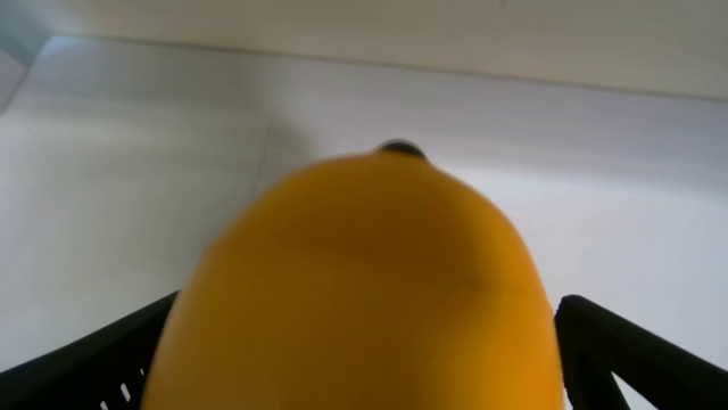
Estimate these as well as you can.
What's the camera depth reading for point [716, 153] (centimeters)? 19.4
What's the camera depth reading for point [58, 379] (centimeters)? 6.2
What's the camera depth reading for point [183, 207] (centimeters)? 18.2
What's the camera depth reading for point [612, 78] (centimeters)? 20.7
